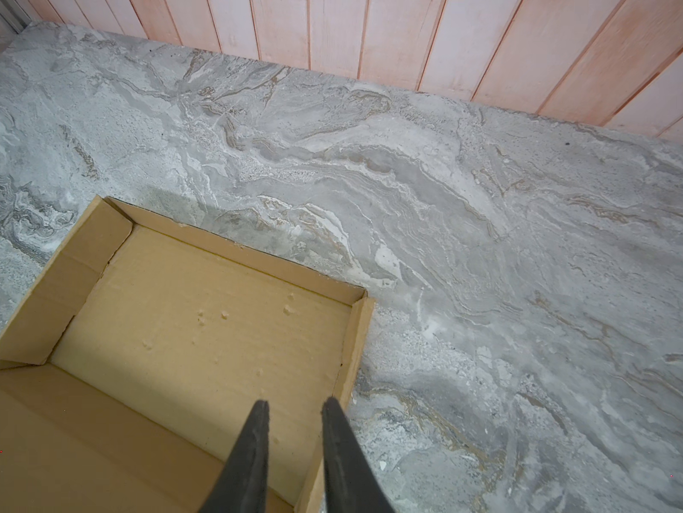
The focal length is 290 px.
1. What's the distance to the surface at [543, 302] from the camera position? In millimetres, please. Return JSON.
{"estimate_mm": 293}
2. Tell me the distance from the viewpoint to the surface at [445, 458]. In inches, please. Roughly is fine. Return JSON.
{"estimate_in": 10}
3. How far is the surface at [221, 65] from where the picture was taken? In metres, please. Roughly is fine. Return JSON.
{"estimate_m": 0.38}
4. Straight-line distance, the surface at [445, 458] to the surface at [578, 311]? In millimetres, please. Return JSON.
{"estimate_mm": 169}
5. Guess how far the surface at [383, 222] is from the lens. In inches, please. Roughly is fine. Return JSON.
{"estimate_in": 12}
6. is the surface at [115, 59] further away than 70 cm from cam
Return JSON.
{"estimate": false}
